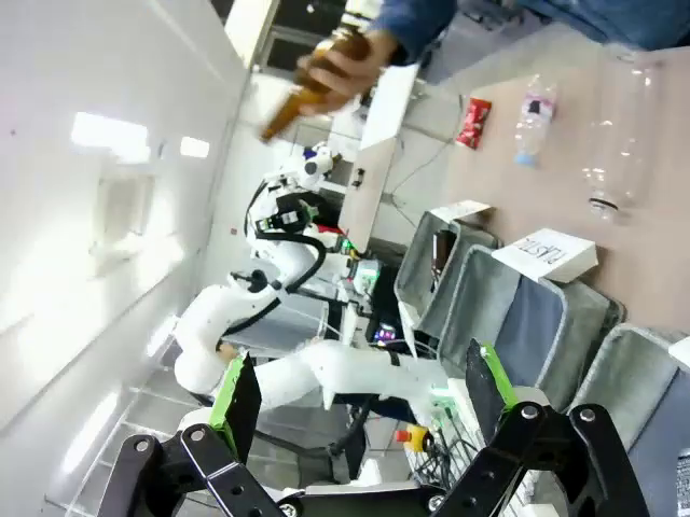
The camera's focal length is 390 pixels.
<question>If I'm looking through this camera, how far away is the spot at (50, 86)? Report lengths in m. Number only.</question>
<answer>1.632</answer>
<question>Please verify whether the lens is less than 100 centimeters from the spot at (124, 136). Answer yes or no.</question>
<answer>No</answer>
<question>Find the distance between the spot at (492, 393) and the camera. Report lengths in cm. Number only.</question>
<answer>11.7</answer>
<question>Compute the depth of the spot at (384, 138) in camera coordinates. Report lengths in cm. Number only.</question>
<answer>207.4</answer>
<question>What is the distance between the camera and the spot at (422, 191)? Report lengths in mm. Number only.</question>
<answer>2401</answer>
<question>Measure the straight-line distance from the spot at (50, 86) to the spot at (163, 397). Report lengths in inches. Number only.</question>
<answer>113.6</answer>
